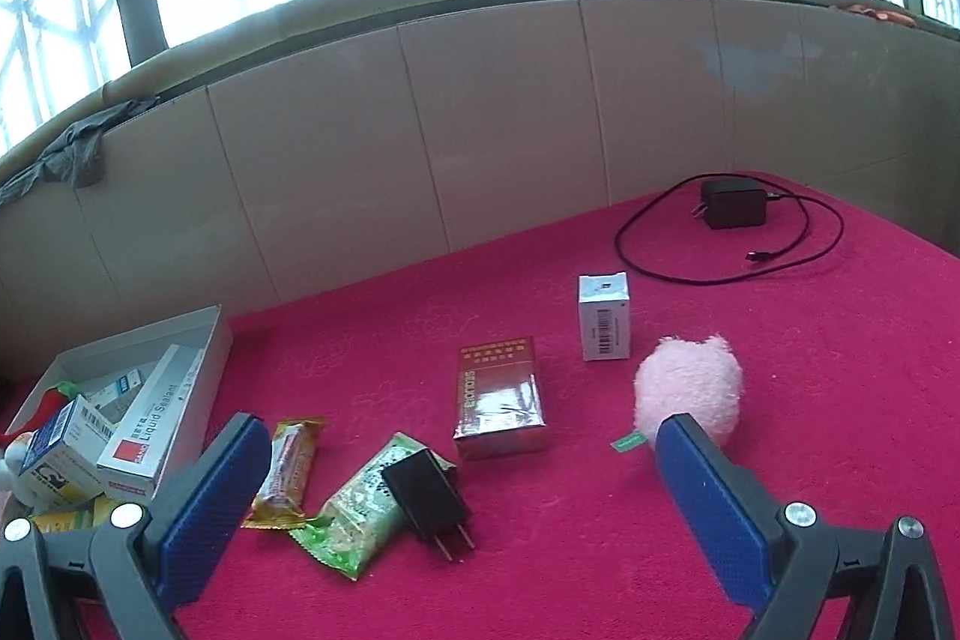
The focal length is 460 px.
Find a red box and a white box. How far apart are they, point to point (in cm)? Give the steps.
Red box: at (498, 396), depth ≈ 26.8 cm
White box: at (604, 316), depth ≈ 28.7 cm
Gap across the image ≈ 8.3 cm
Depth gap = 28.7 - 26.8 = 1.9 cm
Straight-line distance = √(gap across the image² + depth gap²) = √(8.3² + 1.9²) = 8.5 cm
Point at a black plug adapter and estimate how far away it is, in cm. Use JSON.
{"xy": [427, 497], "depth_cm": 21.0}
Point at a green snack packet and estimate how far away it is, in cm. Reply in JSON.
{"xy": [357, 511], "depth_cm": 22.3}
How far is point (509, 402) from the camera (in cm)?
26.1
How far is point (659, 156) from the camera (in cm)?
51.7
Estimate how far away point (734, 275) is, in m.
0.351
